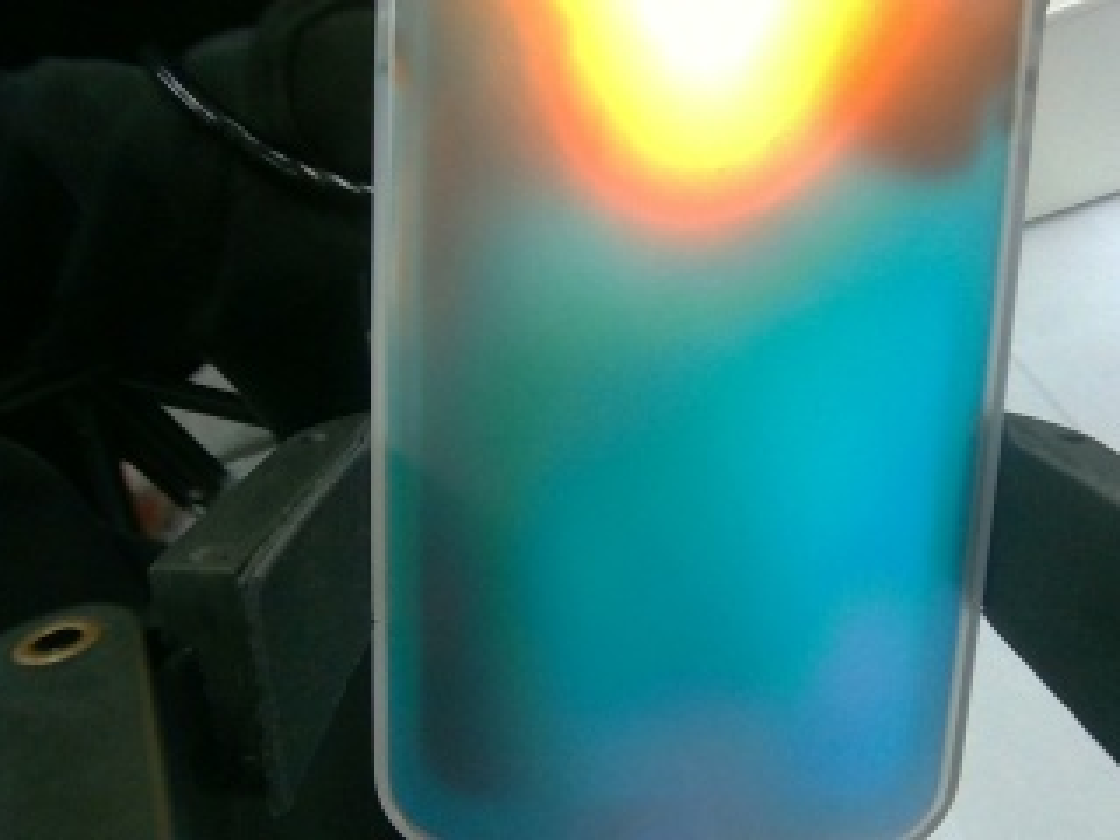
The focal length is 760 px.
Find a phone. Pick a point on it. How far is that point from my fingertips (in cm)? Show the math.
Where the fingertips would meet: at (667, 463), depth ≈ 11.2 cm
Phone: at (698, 218), depth ≈ 7.4 cm
Ahead = object depth − fingertip depth = 7.4 − 11.2 = -3.8 cm
Right of the fingertips ≈ 0.0 cm
Down from the fingertips ≈ -2.6 cm
Total distance = √(ahead² + right² + down²) = √((-3.8)² + 0.0² + (-2.6)²) = 4.6 cm
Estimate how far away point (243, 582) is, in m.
0.060
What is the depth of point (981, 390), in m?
0.079
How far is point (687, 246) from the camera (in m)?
0.074
